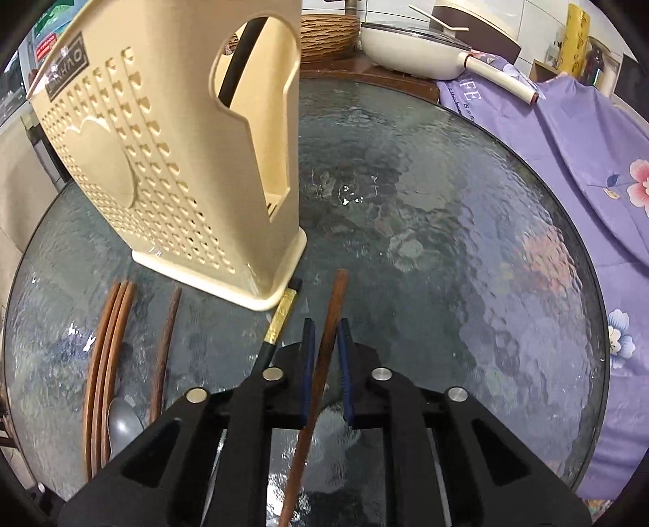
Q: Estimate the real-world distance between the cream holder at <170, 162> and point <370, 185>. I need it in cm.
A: 17.1
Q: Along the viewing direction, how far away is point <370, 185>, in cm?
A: 20.2
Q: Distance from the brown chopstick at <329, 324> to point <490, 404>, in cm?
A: 11.0
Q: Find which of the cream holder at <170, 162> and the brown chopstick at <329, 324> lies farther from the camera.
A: brown chopstick
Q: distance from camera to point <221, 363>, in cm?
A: 12.1
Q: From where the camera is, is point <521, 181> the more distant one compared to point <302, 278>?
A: yes
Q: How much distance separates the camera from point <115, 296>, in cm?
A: 13.4
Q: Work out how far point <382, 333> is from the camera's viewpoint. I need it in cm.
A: 13.3
